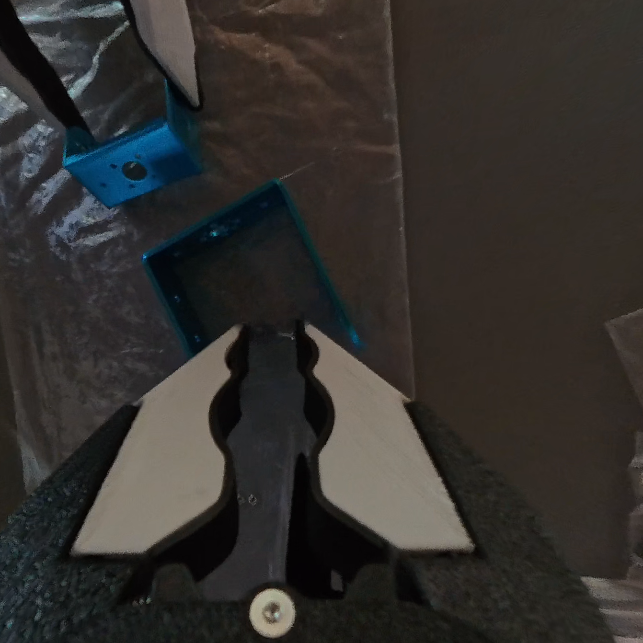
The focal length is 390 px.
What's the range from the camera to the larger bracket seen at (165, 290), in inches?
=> 5.7 in.
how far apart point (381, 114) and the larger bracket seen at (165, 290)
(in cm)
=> 10.4 cm.
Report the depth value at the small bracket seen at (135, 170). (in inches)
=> 5.6 in.
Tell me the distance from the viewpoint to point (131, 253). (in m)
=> 0.159 m.
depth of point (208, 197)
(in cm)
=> 15.9 cm.
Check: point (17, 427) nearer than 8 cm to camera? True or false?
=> False.
